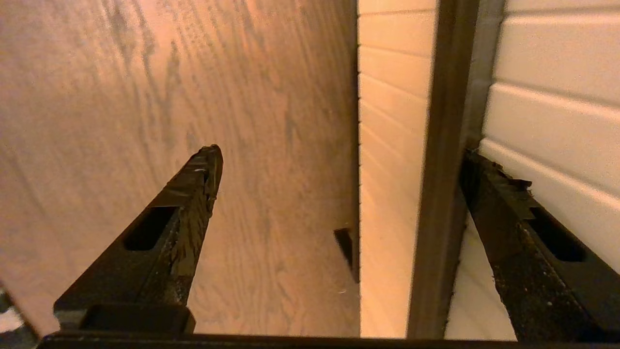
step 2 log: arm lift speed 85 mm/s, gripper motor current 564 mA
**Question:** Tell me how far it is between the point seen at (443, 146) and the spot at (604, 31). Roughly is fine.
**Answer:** 65 millimetres.

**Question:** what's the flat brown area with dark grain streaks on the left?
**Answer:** wood-look surface

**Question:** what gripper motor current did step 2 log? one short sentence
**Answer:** The gripper motor current was 564 mA.

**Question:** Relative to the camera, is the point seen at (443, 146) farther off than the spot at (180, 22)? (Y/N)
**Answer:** N.

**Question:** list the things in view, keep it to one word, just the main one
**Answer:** panel

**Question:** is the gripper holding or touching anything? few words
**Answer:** nothing gripped, right finger against dark edge

